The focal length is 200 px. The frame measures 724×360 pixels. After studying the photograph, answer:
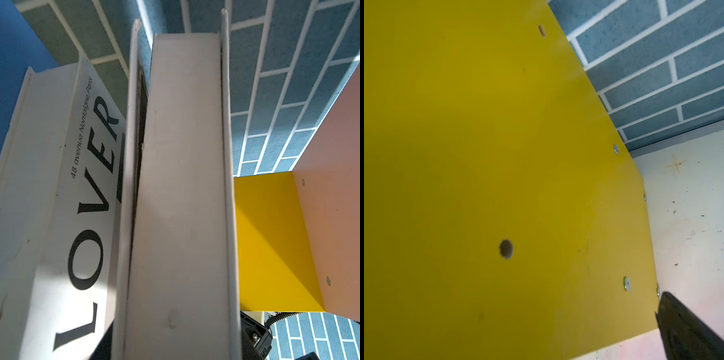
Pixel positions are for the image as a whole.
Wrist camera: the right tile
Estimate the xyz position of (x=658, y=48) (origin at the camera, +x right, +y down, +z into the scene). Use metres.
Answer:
(0.137, -0.146, 0.234)

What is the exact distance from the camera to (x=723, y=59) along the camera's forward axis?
0.769ft

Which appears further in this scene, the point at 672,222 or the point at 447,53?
the point at 672,222

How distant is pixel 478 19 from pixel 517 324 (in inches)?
4.32

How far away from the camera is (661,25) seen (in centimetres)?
21.5

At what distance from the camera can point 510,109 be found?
0.297 feet

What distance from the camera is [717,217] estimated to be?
24.5 cm

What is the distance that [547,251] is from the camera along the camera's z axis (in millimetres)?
89

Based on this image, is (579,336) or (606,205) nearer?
(579,336)

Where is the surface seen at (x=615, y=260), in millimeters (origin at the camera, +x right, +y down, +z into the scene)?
(57, 59, 151)

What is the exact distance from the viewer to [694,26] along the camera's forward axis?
0.695 feet

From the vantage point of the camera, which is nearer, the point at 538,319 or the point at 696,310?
the point at 538,319

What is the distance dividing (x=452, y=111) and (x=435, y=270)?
44 millimetres

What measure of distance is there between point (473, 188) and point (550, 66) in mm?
101

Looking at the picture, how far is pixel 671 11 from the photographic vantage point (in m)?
0.205

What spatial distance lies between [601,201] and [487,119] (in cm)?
10.5

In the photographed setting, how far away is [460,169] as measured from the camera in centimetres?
6.5

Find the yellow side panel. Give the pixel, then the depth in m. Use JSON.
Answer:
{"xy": [456, 156], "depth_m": 0.065}
